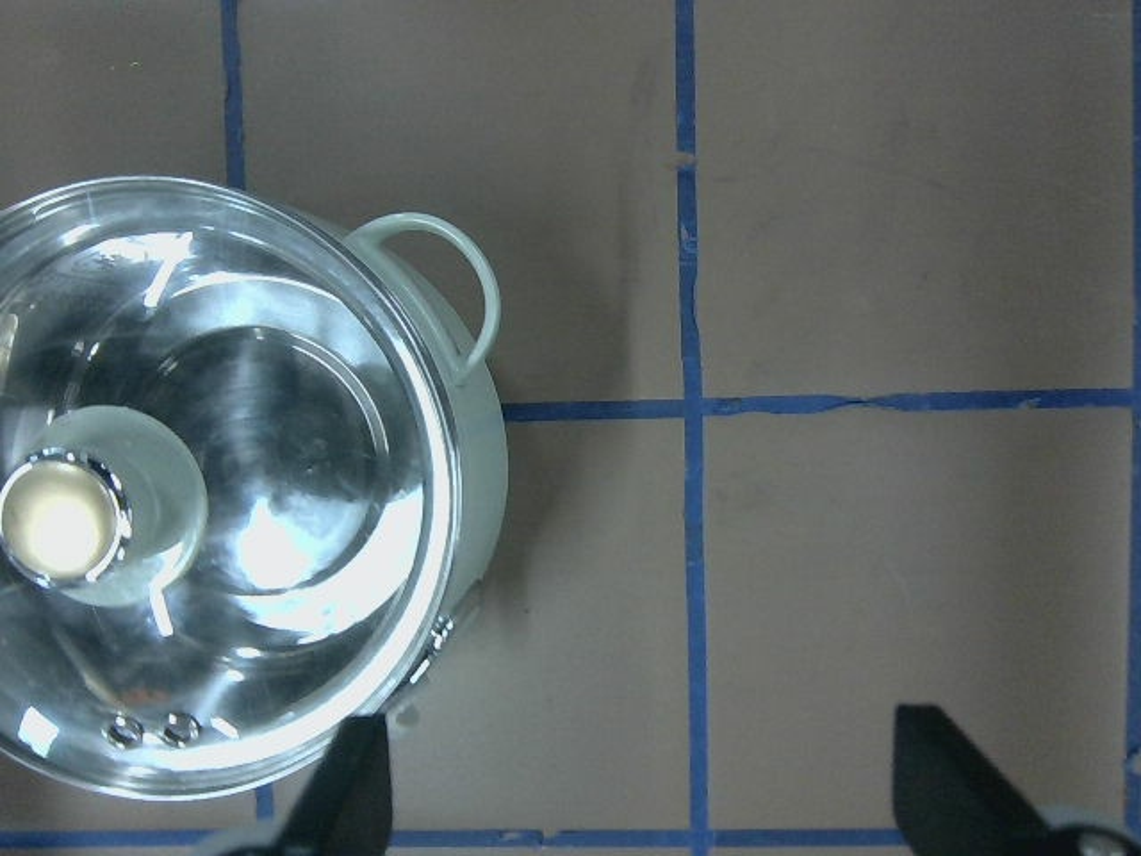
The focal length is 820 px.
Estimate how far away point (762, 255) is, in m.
0.43
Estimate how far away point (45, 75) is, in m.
0.44
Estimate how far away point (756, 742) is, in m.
0.45
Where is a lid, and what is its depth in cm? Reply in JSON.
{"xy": [188, 304], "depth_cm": 38.8}
